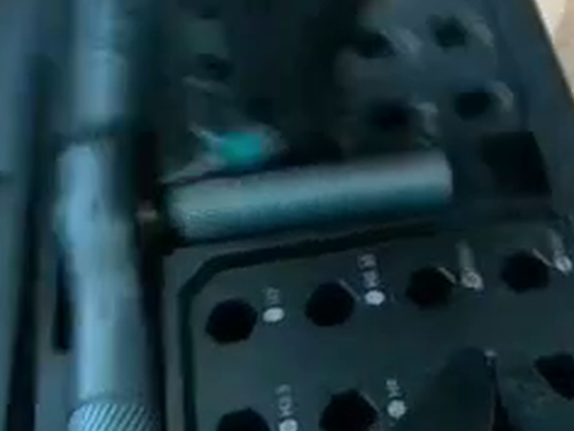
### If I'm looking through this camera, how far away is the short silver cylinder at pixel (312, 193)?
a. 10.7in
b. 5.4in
b.

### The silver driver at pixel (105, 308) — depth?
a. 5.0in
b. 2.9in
a.

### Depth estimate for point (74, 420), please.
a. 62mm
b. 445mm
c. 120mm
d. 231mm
c.

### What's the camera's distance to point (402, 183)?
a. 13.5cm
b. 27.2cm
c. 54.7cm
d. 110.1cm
a.

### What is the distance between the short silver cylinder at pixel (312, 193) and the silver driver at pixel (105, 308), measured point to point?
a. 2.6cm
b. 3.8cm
b.

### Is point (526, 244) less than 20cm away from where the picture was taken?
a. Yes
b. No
a.

